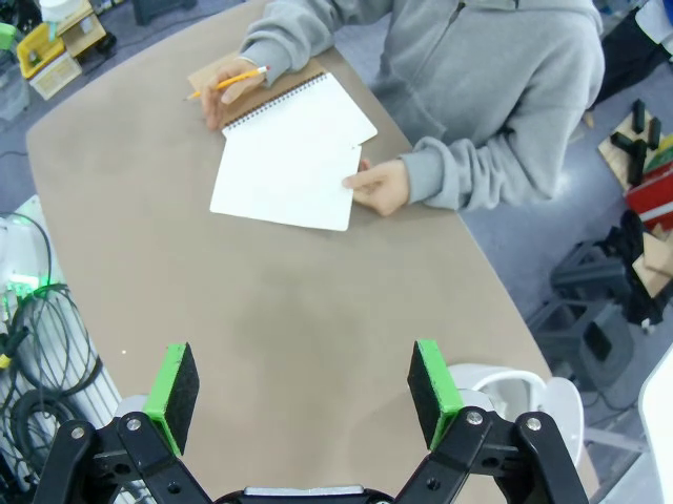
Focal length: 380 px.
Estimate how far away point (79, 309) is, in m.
0.50
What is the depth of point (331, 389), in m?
0.52
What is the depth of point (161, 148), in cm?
55.7
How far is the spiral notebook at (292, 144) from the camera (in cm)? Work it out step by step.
Actual size ≈ 22.1 cm
Edge pixels: (223, 133), (360, 156)
Apparent size = sqrt((360 - 223)^2 + (156 - 133)^2) = 139 px
Depth = focal length * actual size / apparent size = 380 * 22.1 / 139 = 60.4 cm
